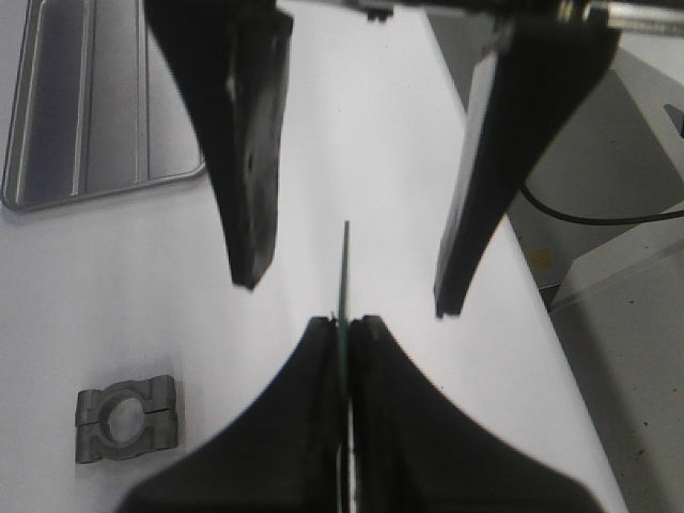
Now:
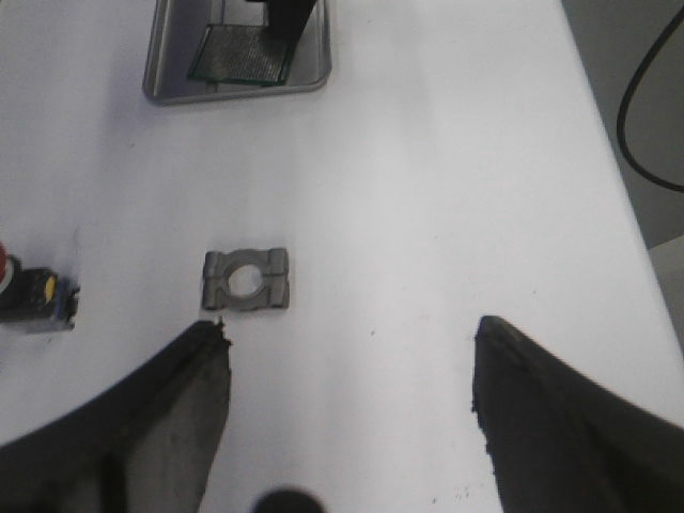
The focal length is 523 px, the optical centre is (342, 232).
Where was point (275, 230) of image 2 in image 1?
[158, 350]
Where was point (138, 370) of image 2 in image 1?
on the gripper
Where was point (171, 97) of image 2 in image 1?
[36, 203]
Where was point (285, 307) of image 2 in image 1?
[174, 445]
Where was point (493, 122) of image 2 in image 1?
[387, 195]
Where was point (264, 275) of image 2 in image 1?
[145, 412]
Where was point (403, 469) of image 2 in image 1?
out of view
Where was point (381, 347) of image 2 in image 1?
hidden
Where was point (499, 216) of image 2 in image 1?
[403, 303]
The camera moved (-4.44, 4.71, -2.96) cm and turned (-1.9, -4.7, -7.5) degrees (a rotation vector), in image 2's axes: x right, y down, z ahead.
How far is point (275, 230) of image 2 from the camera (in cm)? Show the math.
In image 1: (158, 350)
Lens distortion: small
Without the rotation = (158, 350) rotated by (1.9, 4.7, 7.5) degrees = (194, 308)
Disparity in x = 194 - 275 = -81 px
Pixels from centre = 194 - 342 = -148 px
Depth = (focal length · move right - pixels from centre · move ahead) / disparity = (523 · (-4.44) - (-148) · (-2.96)) / (-81) = (-2322.12 - 438.08) / (-81) = -2760.2 / (-81) = 34.1 cm
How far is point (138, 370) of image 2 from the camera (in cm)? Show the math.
In image 1: it moves with the camera, so can't triangulate
Depth ≈ 9.3 cm
